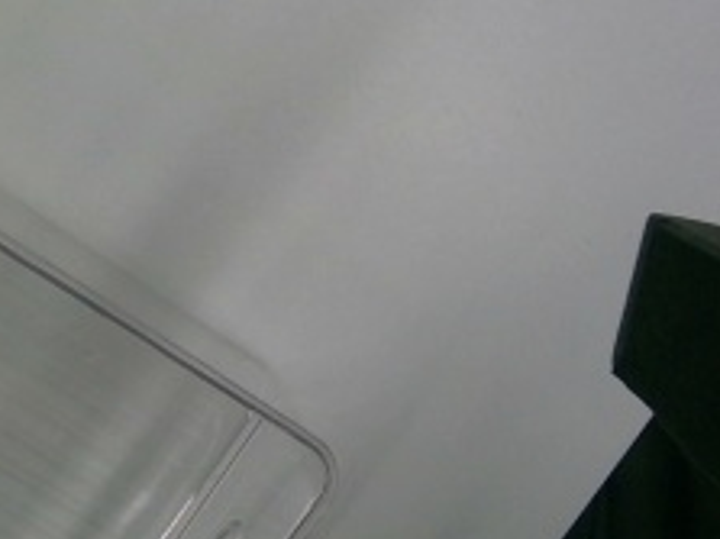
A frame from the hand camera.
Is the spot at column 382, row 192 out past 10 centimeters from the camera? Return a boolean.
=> true
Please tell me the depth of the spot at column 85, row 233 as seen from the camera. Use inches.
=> 8 inches
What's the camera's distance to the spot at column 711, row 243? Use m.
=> 0.08 meters
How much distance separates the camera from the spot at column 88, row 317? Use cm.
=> 20 centimeters
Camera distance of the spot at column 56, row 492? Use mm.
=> 201 millimeters
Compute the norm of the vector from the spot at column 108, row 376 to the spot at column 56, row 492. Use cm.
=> 4 centimeters
